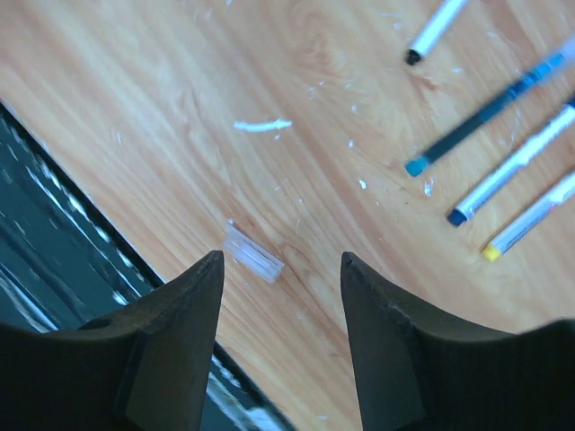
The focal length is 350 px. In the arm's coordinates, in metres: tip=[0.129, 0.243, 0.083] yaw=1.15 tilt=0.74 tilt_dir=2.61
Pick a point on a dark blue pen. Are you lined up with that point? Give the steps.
Dark blue pen: at (535, 78)
Going straight down, the gripper lands at: (263, 229)
Error right in the image ≈ 0.164 m
Error up in the image ≈ 0.092 m
Image right, in the arm's axes = (cos(yaw), sin(yaw)) = (cos(1.15), sin(1.15)) = (0.408, 0.913)
Image up, in the arm's axes = (-sin(yaw), cos(yaw)) = (-0.913, 0.408)
Move = error right * image right + error up * image up = 0.164 * (0.408, 0.913) + 0.092 * (-0.913, 0.408) = (-0.017, 0.187) m
New position = tip + move = (0.129, 0.243) + (-0.017, 0.187) = (0.112, 0.430) m
Distance to move = sqrt((-0.017)^2 + 0.187^2) = 0.188 m
Lined up (within 0.02 m)? 0.188 >= 0.02, so no
